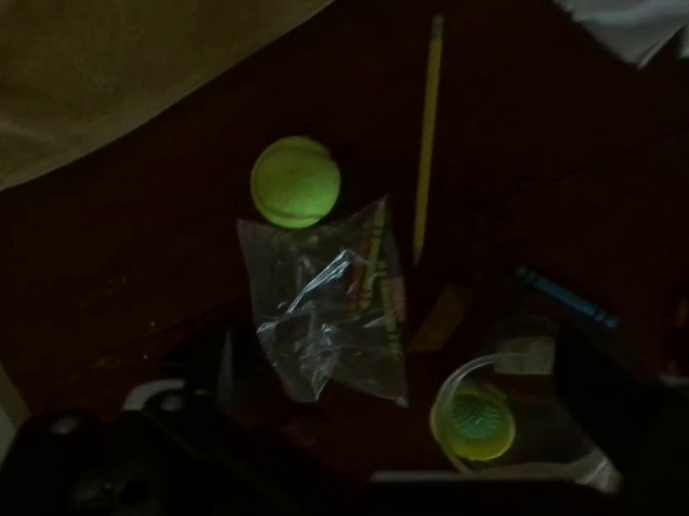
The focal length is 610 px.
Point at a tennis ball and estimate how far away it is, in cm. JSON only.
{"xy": [294, 181], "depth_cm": 40.4}
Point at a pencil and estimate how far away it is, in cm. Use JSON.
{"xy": [428, 142], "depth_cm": 42.0}
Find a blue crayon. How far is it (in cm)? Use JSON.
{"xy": [568, 297], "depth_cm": 41.5}
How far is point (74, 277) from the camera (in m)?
0.598
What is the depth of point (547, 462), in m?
0.451
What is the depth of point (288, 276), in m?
0.495
